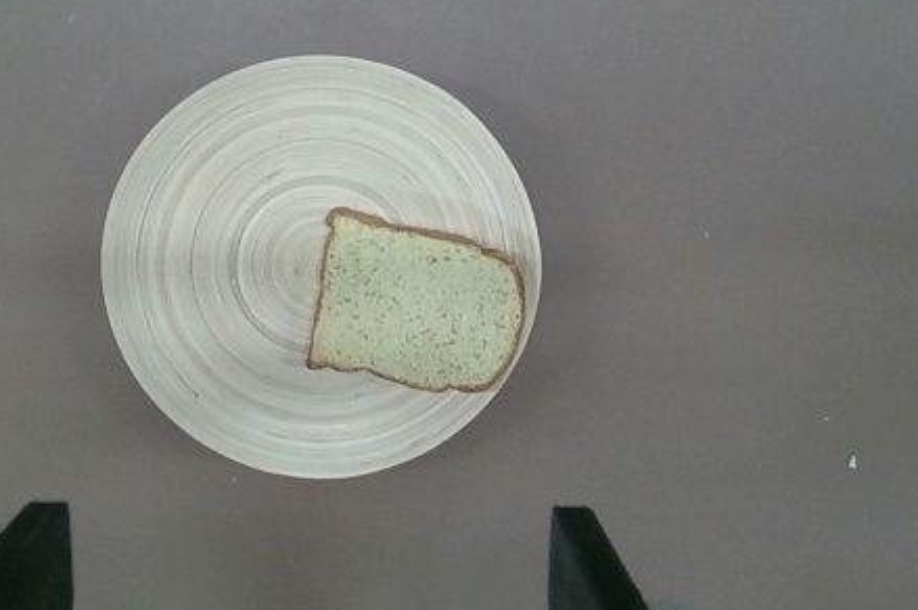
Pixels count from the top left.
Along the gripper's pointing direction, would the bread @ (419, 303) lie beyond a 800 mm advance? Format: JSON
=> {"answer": false}
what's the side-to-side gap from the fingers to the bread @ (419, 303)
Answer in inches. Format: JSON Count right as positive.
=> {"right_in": 1.8}
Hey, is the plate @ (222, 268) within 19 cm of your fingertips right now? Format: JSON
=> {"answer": false}
